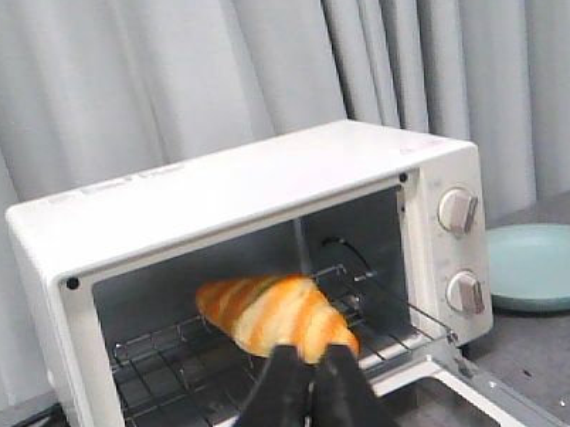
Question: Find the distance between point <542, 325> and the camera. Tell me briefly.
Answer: Somewhere near 67.7 cm.

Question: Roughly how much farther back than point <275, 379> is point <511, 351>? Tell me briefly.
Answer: 54.9 cm more distance.

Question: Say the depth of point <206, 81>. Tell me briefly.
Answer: The camera is 74.3 cm from point <206, 81>.

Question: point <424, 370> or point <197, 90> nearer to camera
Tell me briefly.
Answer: It's point <424, 370>.

